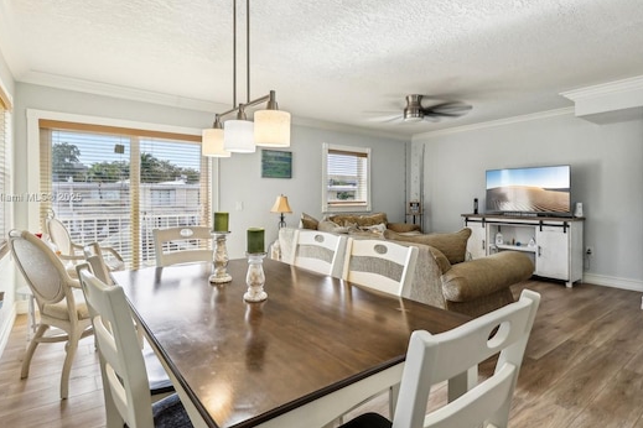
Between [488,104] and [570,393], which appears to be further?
[488,104]

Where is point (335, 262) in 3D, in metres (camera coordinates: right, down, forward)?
(0.07, 0.26, 1.97)

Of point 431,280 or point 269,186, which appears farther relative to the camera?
point 269,186

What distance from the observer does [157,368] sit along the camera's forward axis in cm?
159

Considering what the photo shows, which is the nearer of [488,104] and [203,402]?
[203,402]

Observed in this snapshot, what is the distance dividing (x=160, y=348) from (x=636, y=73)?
4633mm

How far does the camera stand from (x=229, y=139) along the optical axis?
1620 mm

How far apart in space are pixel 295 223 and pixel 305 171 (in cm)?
82

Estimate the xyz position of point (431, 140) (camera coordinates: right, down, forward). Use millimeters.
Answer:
(2034, -1368, 6615)

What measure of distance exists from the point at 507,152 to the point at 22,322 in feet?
20.9

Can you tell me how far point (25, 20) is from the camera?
2411mm

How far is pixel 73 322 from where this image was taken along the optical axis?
220cm

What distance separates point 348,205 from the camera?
6115 millimetres

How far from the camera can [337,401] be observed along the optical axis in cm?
86

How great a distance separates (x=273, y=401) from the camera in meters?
0.77

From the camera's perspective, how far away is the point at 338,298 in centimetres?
148

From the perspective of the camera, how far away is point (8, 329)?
3.06 meters

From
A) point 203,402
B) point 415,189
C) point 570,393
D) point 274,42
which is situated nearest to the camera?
point 203,402

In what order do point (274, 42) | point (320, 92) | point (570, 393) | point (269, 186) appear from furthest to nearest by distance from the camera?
point (269, 186)
point (320, 92)
point (274, 42)
point (570, 393)

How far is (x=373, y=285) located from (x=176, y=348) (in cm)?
105

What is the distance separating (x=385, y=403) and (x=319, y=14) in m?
2.46

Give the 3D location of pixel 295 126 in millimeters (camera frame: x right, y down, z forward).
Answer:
(-394, -1330, 5415)

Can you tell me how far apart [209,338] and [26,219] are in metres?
3.52
